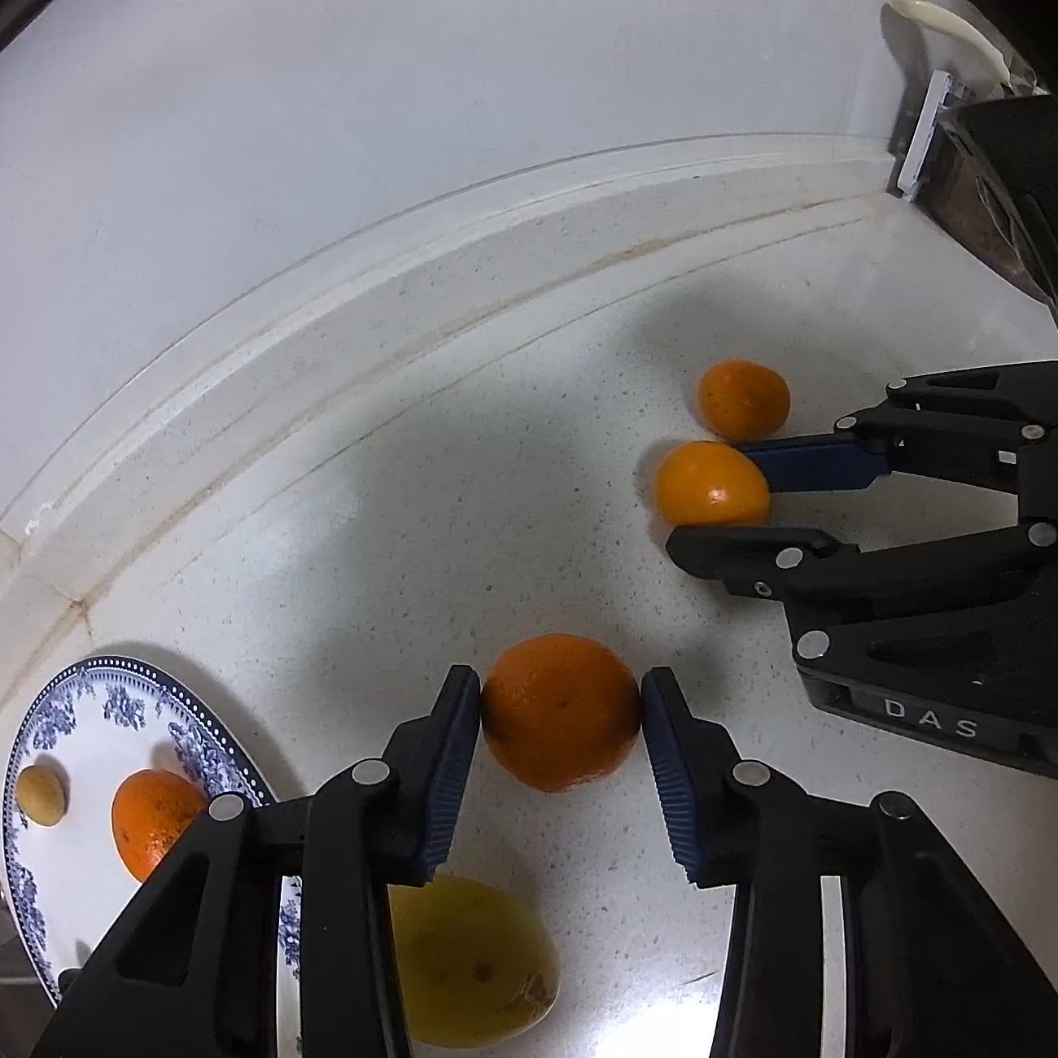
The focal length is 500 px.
**Question:** 6 centimeters wide hole, the small orange near x=563, y=710 pass or not
**Answer:** yes

**Question:** How far away does the green-yellow fruit near x=477, y=960 sit from the point where this was shot?
**Answer:** 7.6 centimeters

**Question:** How far away does the small orange near x=563, y=710 sit from the point where this was shot?
**Answer:** 10.8 centimeters

